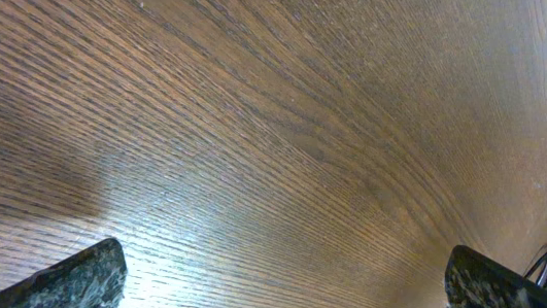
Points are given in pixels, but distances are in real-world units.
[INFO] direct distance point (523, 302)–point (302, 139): 0.094 meters
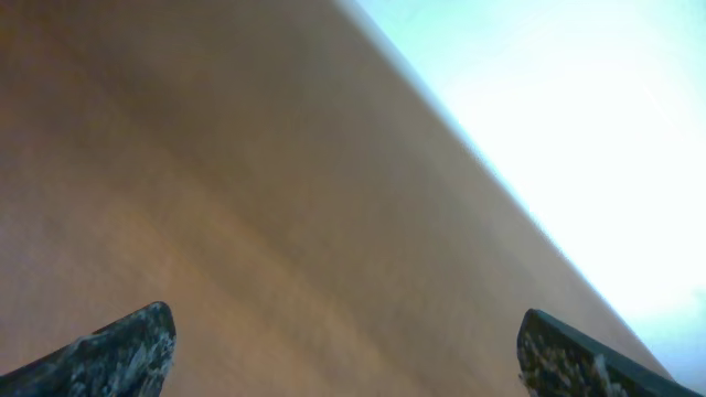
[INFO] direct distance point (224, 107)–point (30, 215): 0.162 meters
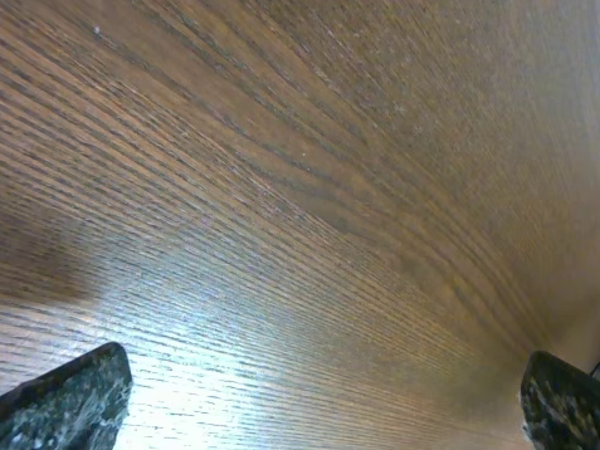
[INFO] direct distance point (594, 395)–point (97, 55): 0.120 meters
